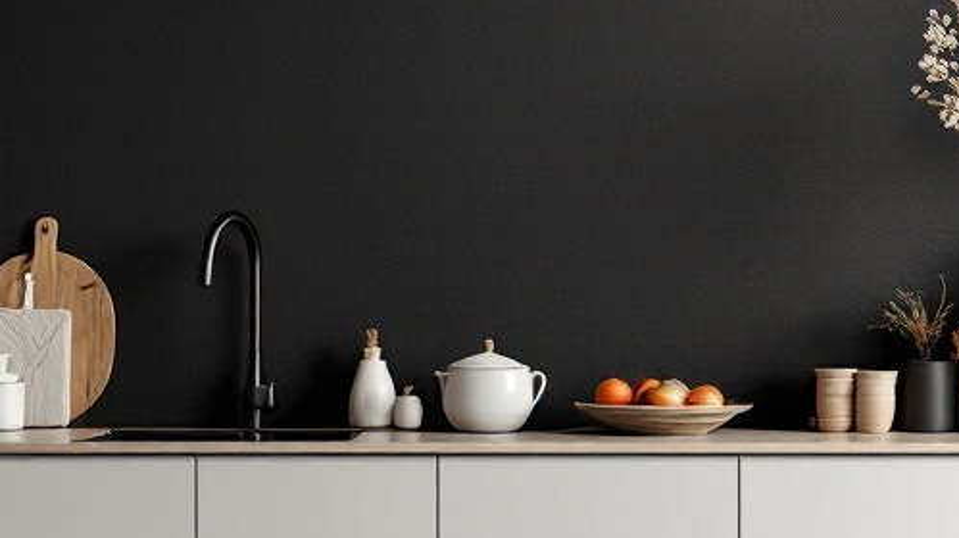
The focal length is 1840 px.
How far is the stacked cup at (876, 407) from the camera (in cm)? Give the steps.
Endpoints: (876, 370), (875, 436)
True span: about 13.3 cm
Apparent span = sqrt((876 - 875)^2 + (436 - 370)^2) = 66 px
Depth = focal length * true span / apparent span = 1840 * 13.3 / 66 = 370.8 cm
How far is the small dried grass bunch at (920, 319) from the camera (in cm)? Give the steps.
Endpoints: (940, 277), (912, 358)
True span: about 18.3 cm
Apparent span = sqrt((940 - 912)^2 + (358 - 277)^2) = 86 px
Depth = focal length * true span / apparent span = 1840 * 18.3 / 86 = 391.5 cm
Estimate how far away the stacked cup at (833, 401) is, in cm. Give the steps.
Endpoints: (835, 368), (834, 434)
True span: about 13.5 cm
Apparent span = sqrt((835 - 834)^2 + (434 - 368)^2) = 66 px
Depth = focal length * true span / apparent span = 1840 * 13.5 / 66 = 376.4 cm
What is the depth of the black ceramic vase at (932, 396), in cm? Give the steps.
Endpoints: (929, 359), (929, 434)
True span: about 15.4 cm
Apparent span = 434 - 359 = 75 px
Depth = focal length * true span / apparent span = 1840 * 15.4 / 75 = 377.8 cm
